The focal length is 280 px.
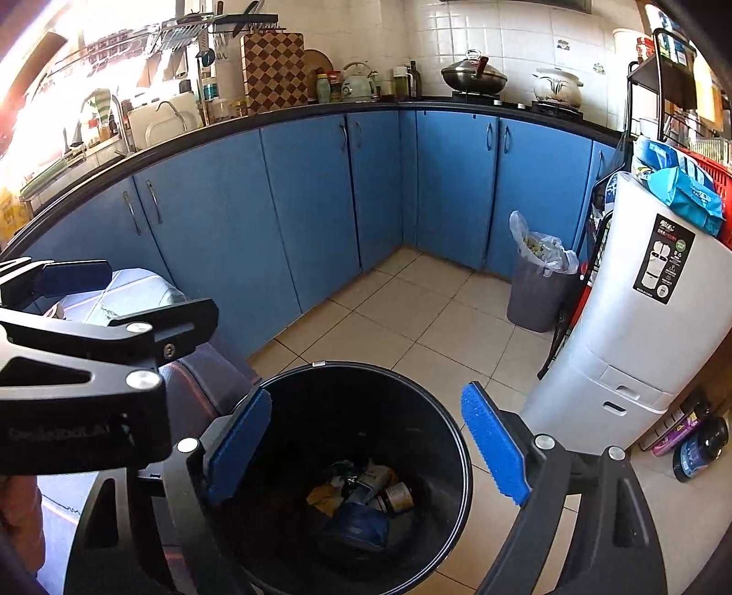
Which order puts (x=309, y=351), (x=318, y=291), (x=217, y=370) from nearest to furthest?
1. (x=217, y=370)
2. (x=309, y=351)
3. (x=318, y=291)

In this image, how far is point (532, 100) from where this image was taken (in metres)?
0.851

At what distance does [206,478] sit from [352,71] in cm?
170.2

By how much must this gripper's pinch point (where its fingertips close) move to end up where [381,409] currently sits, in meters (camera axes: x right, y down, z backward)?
(0.016, 0.069, -0.160)

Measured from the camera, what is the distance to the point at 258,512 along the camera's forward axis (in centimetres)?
26.2

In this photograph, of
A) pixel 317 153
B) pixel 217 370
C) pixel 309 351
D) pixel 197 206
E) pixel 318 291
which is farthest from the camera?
pixel 318 291

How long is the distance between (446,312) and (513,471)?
1077 millimetres

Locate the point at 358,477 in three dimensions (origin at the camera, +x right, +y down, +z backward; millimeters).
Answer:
(-11, 243, -362)

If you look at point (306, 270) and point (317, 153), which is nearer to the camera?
point (317, 153)

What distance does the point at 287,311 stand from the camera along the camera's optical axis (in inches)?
40.02

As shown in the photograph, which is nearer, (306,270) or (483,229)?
(306,270)

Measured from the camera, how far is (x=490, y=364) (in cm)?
89.0

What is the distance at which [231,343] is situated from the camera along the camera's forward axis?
2.803 ft

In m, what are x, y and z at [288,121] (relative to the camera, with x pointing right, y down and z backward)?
(-0.234, -0.575, -0.688)

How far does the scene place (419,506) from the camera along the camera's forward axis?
30.7 cm

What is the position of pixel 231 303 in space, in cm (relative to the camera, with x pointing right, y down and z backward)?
(-41.7, -2.5, -80.2)

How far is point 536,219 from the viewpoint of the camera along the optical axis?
0.939 meters

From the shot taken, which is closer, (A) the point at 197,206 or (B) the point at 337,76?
(A) the point at 197,206

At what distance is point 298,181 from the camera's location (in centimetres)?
81.9

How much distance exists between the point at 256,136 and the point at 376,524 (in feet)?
2.950

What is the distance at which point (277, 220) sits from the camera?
0.824m

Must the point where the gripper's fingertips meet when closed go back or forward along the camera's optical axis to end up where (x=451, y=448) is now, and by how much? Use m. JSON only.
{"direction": "forward", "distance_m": 0.074}

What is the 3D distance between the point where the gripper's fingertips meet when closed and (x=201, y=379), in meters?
0.172

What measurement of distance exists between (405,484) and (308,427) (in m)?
0.170

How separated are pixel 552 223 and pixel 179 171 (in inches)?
49.66

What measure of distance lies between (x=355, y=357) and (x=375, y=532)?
27.56 inches

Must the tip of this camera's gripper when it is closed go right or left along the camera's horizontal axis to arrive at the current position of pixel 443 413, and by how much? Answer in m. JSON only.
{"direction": "right", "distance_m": 0.063}
